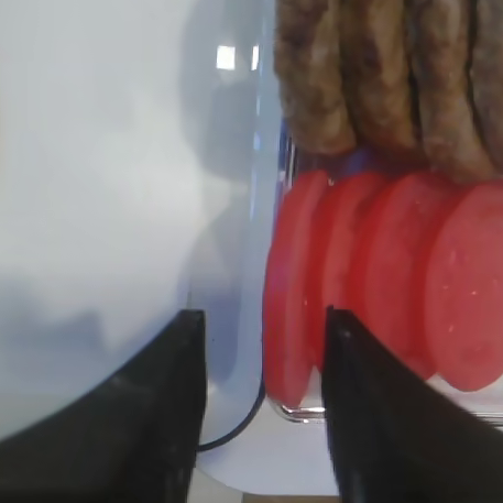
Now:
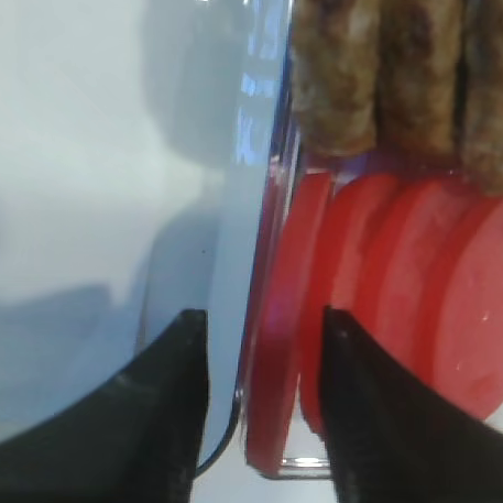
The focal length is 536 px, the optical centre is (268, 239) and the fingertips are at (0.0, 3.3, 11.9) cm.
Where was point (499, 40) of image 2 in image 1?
[432, 56]
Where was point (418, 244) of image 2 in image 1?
[402, 225]
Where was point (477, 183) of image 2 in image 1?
[442, 171]
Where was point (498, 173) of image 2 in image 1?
[454, 160]
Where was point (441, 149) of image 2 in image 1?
[407, 144]
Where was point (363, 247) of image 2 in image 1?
[353, 226]
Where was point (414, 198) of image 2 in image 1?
[392, 187]
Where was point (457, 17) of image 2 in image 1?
[399, 44]
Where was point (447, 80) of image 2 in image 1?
[399, 90]
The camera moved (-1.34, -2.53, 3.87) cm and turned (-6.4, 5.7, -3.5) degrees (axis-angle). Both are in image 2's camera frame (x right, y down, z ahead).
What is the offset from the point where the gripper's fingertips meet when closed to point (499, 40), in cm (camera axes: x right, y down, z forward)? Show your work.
Match in image 1: (432, 56)
Lens distortion: small
Corrected for the turn = (432, 56) rotated by (6.4, -5.7, 3.5) degrees = (394, 1)
Parallax in x = 394 - 499 = -105 px
Pixels from centre = 394 - 268 = 126 px
Depth = (focal length * move right - pixels from centre * move ahead) / parallax = (536 * (-1.34) - 126 * 3.87) / (-105) = (-718.24 - 487.62) / (-105) = -1205.86 / (-105) = 11.5 cm
Right of the camera = (x - centre x) * depth / focal length = (499 - 268) * 11.5 / 536 = 5.0 cm
Down from the camera = (y - centre y) * depth / focal length = (40 - 239) * 11.5 / 536 = -4.3 cm
Offset = (right, down, depth) - fingertips = (5.0, -4.3, 11.5) - (0.0, 3.3, 11.9) = (5.0, -7.6, -0.4) cm
Between the fingers? no
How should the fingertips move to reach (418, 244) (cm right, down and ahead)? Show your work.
Match in image 1: (402, 225)
Lens distortion: small
Corrected for the turn = (402, 225) rotated by (6.4, -5.7, 3.5) degrees = (350, 172)
Parallax in y = 172 - 244 = -72 px
Pixels from centre = 172 - 239 = -67 px
Depth = (focal length * move down - pixels from centre * move ahead) / parallax = (536 * (-2.53) - (-67) * 3.87) / (-72) = (-1356.08 - (-259.29)) / (-72) = -1096.79 / (-72) = 15.2 cm
Right of the camera = (x - centre x) * depth / focal length = (418 - 268) * 15.2 / 536 = 4.3 cm
Down from the camera = (y - centre y) * depth / focal length = (244 - 239) * 15.2 / 536 = 0.1 cm
Offset = (right, down, depth) - fingertips = (4.3, 0.1, 15.2) - (0.0, 3.3, 11.9) = (4.3, -3.2, 3.3) cm
Between the fingers? no
